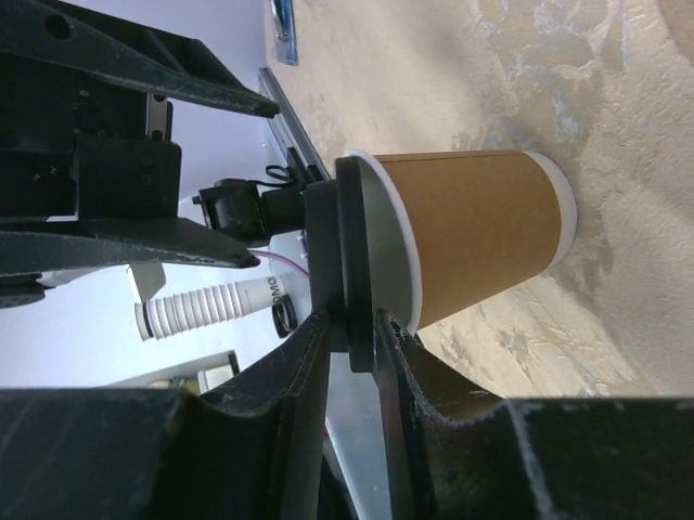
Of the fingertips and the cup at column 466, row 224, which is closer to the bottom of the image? The fingertips
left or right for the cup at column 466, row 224 Right
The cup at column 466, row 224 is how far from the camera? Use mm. 160 millimetres
